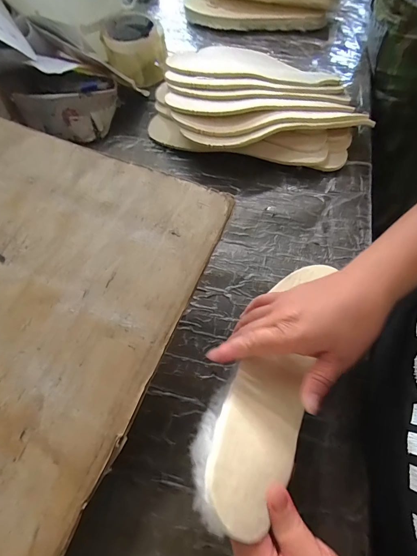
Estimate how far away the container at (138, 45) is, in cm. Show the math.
Edges: (138, 12), (139, 87)
Physical size ≈ 12.8 cm
Size in the image = √((139 - 138)² + (87 - 12)²) = 75 px
Focal length ≈ 320 px
Distance = focal length · physical size / size in the image = 320 · 12.8 / 75 = 54.6 cm
